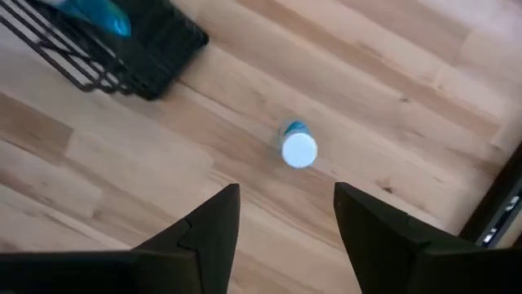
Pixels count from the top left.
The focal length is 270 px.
In which direction and by how much should the end effector translate sideways to align with the white cap @ (298, 150) in cm? No need to be exact. -> right: 1
How deep is the white cap @ (298, 150) relative to the fingertips, in the gripper's pointing direction in cm? No need to be exact. Digits only. -> 6
